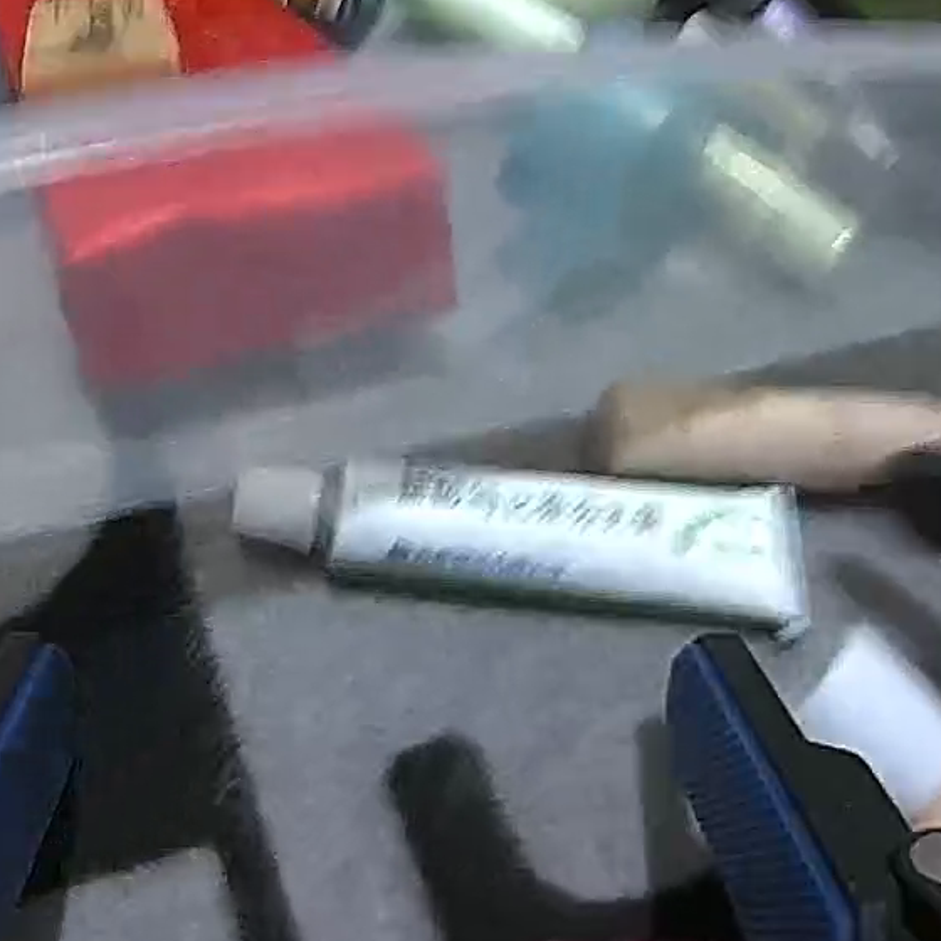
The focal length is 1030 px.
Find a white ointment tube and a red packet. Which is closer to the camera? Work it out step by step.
White ointment tube: pixel (491, 531), depth ≈ 13.4 cm
Red packet: pixel (294, 242), depth ≈ 10.3 cm
Compare the depths: 10.3 < 13.4
Answer: red packet
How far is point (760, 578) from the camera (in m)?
0.138
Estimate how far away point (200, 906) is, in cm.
11.2
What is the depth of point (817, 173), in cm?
12.4
